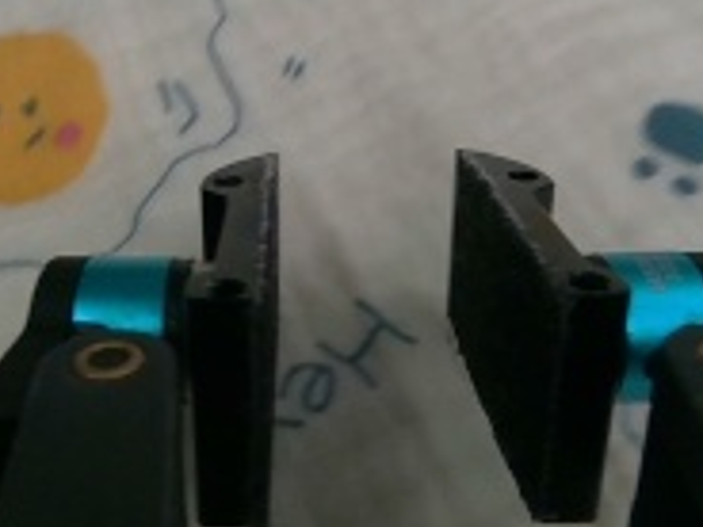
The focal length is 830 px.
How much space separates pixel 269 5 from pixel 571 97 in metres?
0.051

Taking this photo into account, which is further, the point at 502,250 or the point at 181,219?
the point at 181,219

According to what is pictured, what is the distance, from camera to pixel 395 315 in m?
0.115

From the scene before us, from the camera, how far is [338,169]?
0.123m

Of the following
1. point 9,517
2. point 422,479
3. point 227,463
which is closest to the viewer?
point 9,517

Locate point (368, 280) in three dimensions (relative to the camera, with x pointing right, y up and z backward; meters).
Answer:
(0.002, -0.002, -0.117)

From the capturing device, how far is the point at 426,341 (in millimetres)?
113

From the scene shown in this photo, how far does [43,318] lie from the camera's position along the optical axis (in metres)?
0.074

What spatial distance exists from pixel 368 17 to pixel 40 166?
0.189 ft

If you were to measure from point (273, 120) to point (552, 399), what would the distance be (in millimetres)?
70

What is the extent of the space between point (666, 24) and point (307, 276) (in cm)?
6.9

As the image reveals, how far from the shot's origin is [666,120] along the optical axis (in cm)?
12.4

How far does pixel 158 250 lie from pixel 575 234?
0.058 m

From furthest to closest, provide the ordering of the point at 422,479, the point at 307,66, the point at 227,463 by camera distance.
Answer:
the point at 307,66 > the point at 422,479 > the point at 227,463

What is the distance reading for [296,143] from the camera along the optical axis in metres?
0.125

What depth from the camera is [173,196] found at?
122 mm

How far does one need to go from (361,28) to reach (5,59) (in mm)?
60

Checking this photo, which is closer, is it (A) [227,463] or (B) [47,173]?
(A) [227,463]

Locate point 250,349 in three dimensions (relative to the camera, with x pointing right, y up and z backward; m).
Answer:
(-0.009, -0.007, -0.070)

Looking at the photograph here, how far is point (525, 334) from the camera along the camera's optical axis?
0.254 feet

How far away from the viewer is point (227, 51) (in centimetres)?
13.2

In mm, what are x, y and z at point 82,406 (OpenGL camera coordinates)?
(-20, -10, -60)
